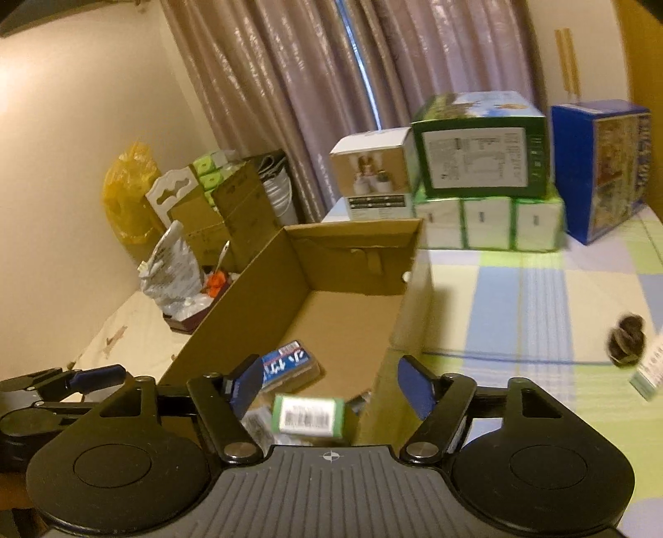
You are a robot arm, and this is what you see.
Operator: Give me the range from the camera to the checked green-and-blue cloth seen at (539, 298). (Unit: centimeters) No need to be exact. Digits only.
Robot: 36
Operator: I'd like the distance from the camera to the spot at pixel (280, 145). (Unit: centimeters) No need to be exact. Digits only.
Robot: 159
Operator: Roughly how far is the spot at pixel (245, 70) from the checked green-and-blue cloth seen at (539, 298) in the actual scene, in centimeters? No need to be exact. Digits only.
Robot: 174
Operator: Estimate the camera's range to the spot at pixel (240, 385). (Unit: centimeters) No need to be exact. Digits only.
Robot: 10
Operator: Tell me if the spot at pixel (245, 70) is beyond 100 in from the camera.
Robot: Nope
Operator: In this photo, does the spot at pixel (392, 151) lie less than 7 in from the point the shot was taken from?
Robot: Nope
